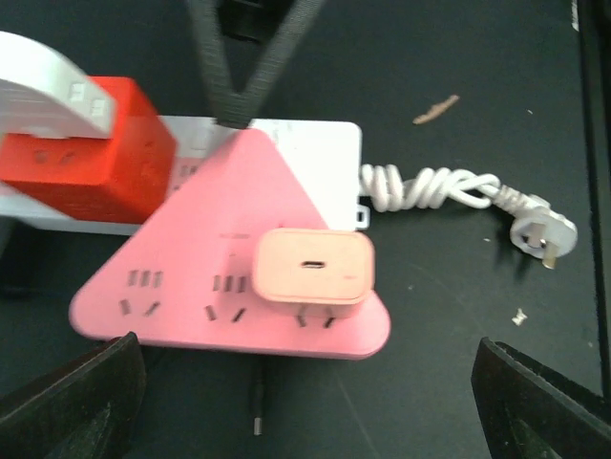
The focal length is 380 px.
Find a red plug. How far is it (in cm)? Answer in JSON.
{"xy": [113, 179], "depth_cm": 16.9}
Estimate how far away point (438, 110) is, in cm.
27.3
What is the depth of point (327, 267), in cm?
13.0
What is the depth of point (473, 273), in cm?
23.1
